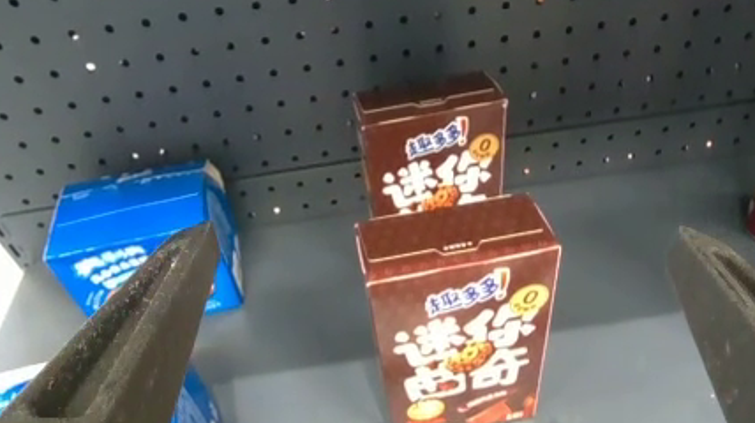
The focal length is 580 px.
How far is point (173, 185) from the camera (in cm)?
44.3
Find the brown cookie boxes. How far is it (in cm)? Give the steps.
Location: (459, 314)
Edges: (375, 334), (552, 302)
Apparent size = √((552 − 375)² + (334 − 302)²) = 180 px
Physical size ≈ 9.6 cm
Depth = focal length × physical size / apparent size = 580 × 9.6 / 180 = 30.9 cm
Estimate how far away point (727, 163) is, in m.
0.521
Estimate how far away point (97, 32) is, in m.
0.401
